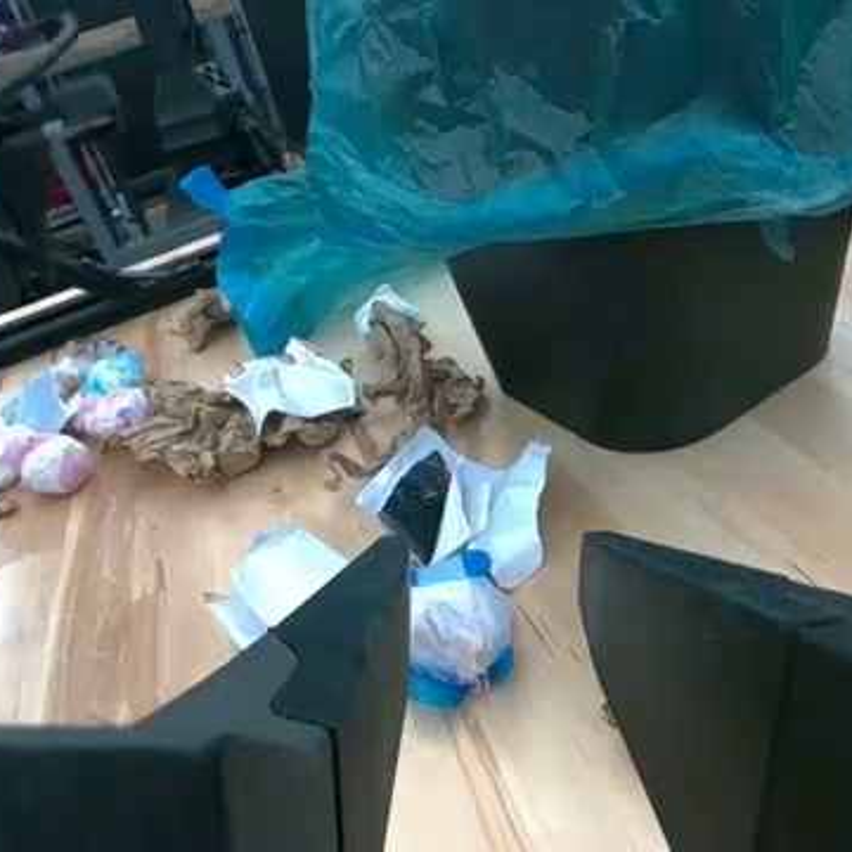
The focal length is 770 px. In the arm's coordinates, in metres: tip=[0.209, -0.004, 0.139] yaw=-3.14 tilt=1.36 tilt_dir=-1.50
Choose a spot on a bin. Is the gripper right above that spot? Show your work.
Bin: pixel (656, 311)
Where the gripper would land: below the picture
Offset right in the picture ≈ 0.064 m
Offset up in the picture ≈ 0.203 m
Picture right, in the arm's axes = (cos(yaw), sin(yaw)) = (cos(-3.14), sin(-3.14)) = (-1.000, -0.002)
Picture up, in the arm's axes = (-sin(yaw), cos(yaw)) = (0.002, -1.000)
Move = offset right × picture right + offset up × picture up = 0.064 × (-1.000, -0.002) + 0.203 × (0.002, -1.000) = (-0.064, -0.203) m
Target = tip + move = (0.209, -0.004) + (-0.064, -0.203) = (0.145, -0.207) m
Length of the move = √((-0.064)² + (-0.203)²) = 0.213 m
Lined up (within 0.02 m)? 0.213 ≥ 0.02, so no
